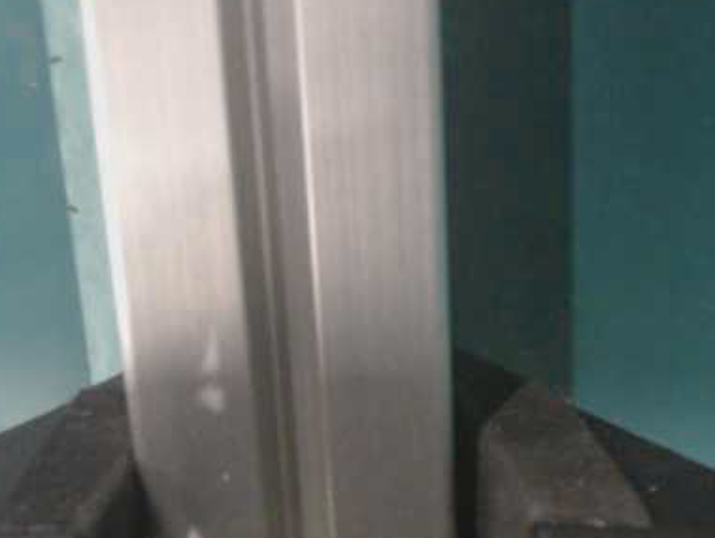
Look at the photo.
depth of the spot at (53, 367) Roughly 0.179 m.
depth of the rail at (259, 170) Roughly 0.108 m.
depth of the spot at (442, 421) Roughly 0.113 m.
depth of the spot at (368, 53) Roughly 0.105 m.
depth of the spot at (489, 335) Roughly 0.172 m.
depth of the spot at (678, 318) Roughly 0.173 m.
